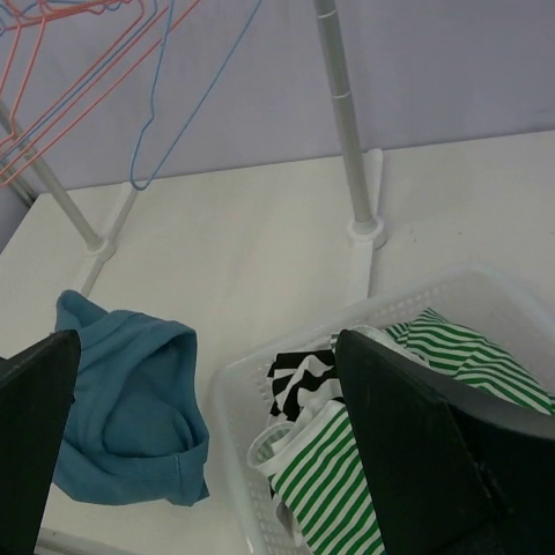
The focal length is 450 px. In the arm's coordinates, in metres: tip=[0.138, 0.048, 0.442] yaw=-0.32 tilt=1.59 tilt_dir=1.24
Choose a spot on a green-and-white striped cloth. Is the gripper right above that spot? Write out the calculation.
Green-and-white striped cloth: at (308, 457)
Where the gripper would land: (342, 541)
Error right in the image: about -0.013 m
Error up in the image: about 0.060 m
Image right, in the arm's axes = (cos(yaw), sin(yaw)) = (cos(-0.32), sin(-0.32)) = (0.949, -0.315)
Image up, in the arm's axes = (-sin(yaw), cos(yaw)) = (0.315, 0.949)
Move = error right * image right + error up * image up = -0.013 * (0.949, -0.315) + 0.060 * (0.315, 0.949) = (0.007, 0.061) m
New position = tip + move = (0.138, 0.048) + (0.007, 0.061) = (0.145, 0.109) m
Length of the move = sqrt(0.007^2 + 0.061^2) = 0.061 m
Lined up (within 0.02 m)? 0.061 >= 0.02, so no
